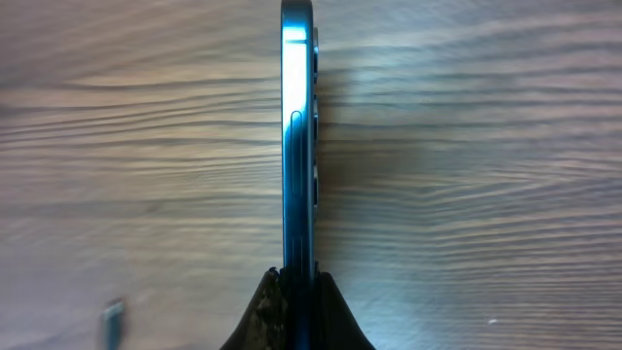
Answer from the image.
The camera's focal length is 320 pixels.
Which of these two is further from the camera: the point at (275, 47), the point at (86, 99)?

the point at (86, 99)

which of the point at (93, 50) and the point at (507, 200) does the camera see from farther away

the point at (93, 50)

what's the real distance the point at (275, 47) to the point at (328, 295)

12.6cm

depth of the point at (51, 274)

20.8cm

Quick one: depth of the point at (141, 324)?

19.9cm

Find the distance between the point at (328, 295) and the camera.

7.5cm

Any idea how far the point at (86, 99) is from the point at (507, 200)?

23.4cm

